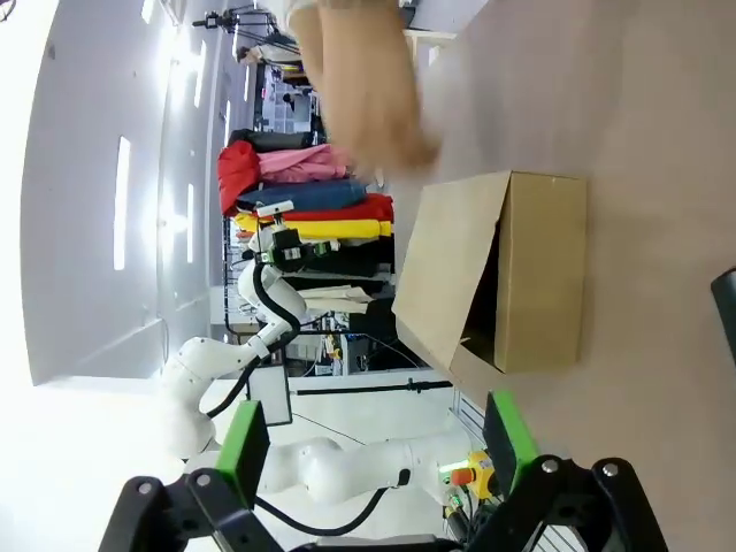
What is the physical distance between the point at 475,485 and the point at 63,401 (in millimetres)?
1940

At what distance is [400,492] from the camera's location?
1.238 metres

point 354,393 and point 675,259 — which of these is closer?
point 675,259

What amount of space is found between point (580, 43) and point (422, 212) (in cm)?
31.3

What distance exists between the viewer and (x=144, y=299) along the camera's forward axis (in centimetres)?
361.0

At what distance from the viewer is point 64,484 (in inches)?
54.30

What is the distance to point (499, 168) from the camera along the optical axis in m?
0.512

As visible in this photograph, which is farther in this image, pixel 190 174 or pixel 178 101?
pixel 190 174

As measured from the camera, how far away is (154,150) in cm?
376.4

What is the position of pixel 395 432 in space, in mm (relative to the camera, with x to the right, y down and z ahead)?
(81, 460, 1240)

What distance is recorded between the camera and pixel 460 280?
0.420 meters

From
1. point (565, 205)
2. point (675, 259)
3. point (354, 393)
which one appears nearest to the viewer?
point (675, 259)

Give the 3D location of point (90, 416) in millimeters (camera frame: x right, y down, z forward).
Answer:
(-1314, 622, 1586)

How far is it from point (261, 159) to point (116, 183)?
5.884 ft

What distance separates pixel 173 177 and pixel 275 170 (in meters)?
3.100

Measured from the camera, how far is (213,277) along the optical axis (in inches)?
251.99

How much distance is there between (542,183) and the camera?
33.8cm

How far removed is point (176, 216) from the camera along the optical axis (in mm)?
4612

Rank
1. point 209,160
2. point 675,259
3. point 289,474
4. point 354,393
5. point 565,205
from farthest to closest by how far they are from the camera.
point 209,160
point 354,393
point 289,474
point 565,205
point 675,259

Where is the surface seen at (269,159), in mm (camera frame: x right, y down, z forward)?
(-509, -644, 2029)

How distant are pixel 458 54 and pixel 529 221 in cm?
41.1

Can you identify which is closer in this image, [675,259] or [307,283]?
[675,259]

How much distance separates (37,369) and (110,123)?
201.6cm
